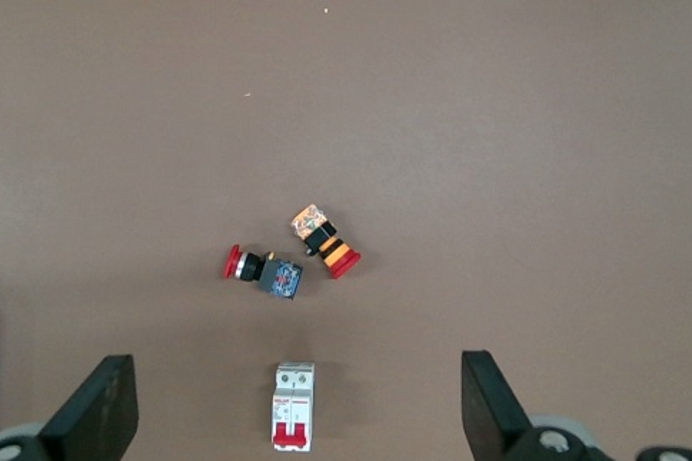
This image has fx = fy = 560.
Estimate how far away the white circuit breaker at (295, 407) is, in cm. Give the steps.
Real size ≈ 3.8 cm
Endpoints: (271, 406), (311, 408)
Size in the image = √((311 − 271)² + (408 − 406)²) = 40 px
Depth = focal length × real size / size in the image = 560 × 3.8 / 40 = 53.2 cm
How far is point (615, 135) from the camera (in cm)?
60.0
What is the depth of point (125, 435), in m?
0.14
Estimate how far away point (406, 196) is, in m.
0.60
